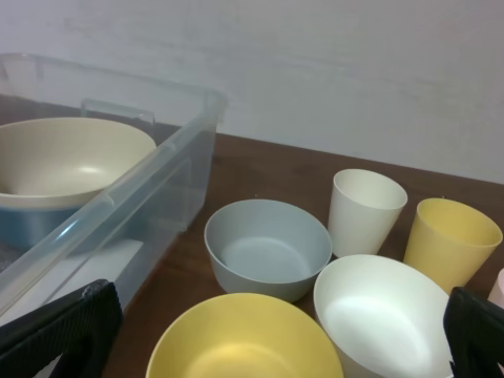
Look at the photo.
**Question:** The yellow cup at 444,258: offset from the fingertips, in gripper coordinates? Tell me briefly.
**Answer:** Move 5.8 in right, 4.4 in down and 7.0 in forward.

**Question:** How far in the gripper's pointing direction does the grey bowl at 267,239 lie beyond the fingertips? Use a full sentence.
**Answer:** Moving straight along its axis, the tool tip reaches the level of the grey bowl at 267,239 after 9.8 in.

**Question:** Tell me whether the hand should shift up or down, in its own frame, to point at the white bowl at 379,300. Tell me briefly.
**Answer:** The gripper should go down.

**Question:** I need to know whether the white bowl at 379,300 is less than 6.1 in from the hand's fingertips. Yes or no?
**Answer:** no

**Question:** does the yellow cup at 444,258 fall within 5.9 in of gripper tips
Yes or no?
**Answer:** no

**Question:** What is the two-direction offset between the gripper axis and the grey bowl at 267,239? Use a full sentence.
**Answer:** It's 0.5 in left and 5.5 in down in the gripper's frame.

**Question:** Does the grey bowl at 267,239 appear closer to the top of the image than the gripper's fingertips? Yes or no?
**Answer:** Yes.

